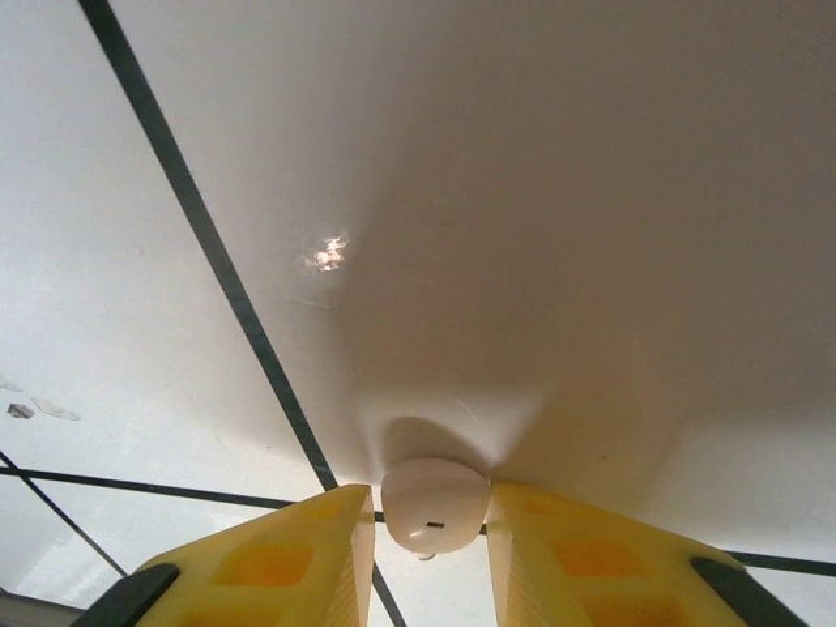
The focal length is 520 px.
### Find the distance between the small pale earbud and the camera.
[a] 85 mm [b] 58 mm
a

